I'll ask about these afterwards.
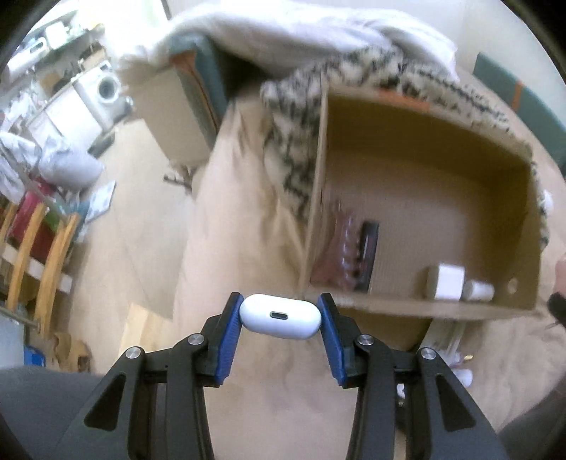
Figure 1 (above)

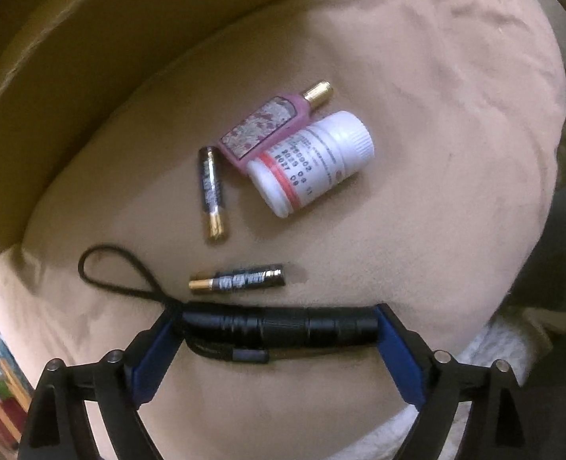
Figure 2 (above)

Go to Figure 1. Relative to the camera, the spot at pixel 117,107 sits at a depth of 1700 millimeters.
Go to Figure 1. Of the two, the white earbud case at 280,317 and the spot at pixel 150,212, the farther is the spot at pixel 150,212.
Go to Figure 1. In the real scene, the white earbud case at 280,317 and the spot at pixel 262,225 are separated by 197 millimeters, point to point.
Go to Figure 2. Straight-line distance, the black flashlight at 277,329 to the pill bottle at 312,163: 65 millimeters.
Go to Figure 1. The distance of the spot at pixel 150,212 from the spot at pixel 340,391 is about 1089 millimeters.
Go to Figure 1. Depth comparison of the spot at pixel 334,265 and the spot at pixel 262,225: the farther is the spot at pixel 262,225.
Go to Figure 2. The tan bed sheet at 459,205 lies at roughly 107 millimeters from the camera.
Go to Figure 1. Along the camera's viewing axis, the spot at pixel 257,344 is 218 millimeters out.
